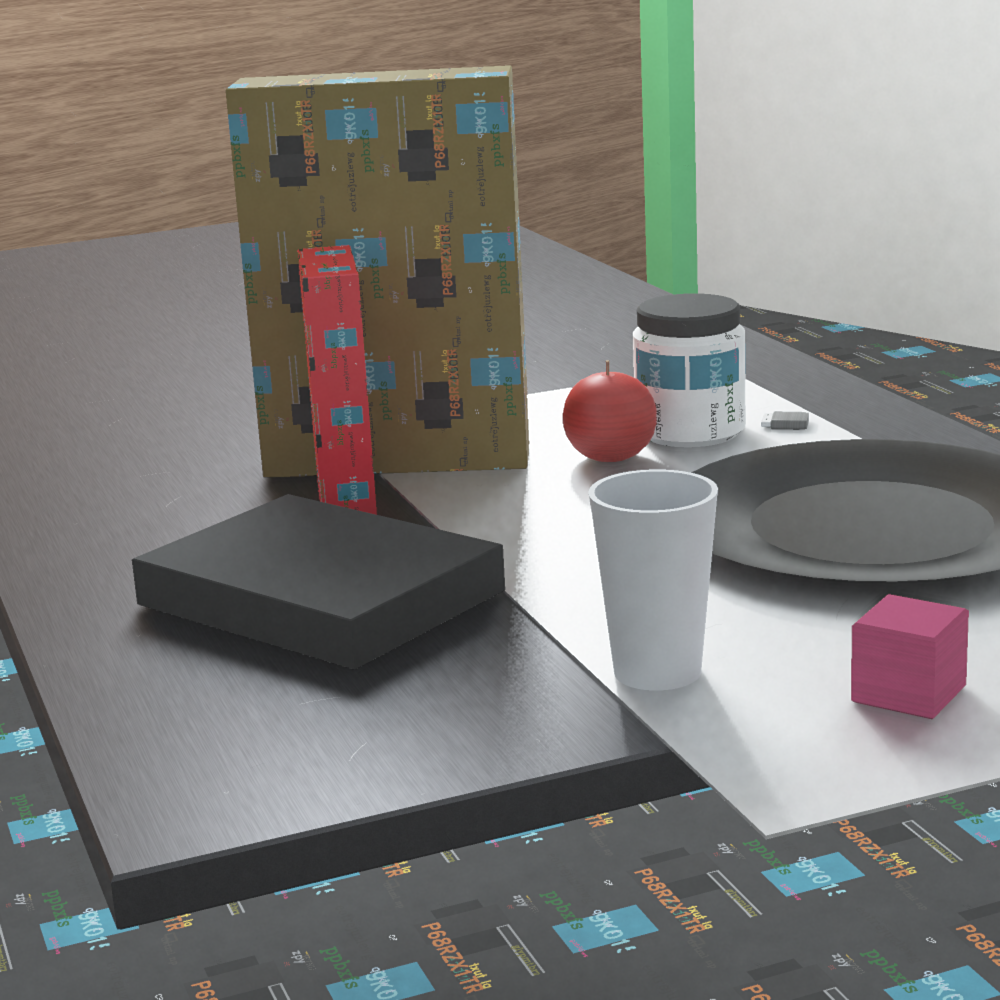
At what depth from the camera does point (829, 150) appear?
16.000 feet

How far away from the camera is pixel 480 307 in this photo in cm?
132.0

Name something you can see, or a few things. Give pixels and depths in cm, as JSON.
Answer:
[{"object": "box", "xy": [412, 251], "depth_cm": 130.9}]

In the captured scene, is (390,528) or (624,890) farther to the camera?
(624,890)

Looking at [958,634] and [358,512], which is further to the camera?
[358,512]

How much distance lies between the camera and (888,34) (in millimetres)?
4659

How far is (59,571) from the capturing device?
1221 millimetres

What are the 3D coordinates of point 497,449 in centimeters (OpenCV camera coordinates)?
(-0.2, -3.6, 135.4)

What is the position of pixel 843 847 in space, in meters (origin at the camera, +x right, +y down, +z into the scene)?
(0.446, 0.451, 2.501)

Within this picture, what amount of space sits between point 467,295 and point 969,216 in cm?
354.8

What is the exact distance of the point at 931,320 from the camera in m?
4.791

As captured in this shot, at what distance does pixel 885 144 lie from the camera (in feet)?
15.583

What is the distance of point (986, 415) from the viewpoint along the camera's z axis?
13.767 feet

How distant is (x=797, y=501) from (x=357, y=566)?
0.313 m

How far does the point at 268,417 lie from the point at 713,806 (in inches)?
56.16

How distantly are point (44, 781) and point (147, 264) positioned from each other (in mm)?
1010

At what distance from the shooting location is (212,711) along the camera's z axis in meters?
1.015

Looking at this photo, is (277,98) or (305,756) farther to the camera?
(277,98)
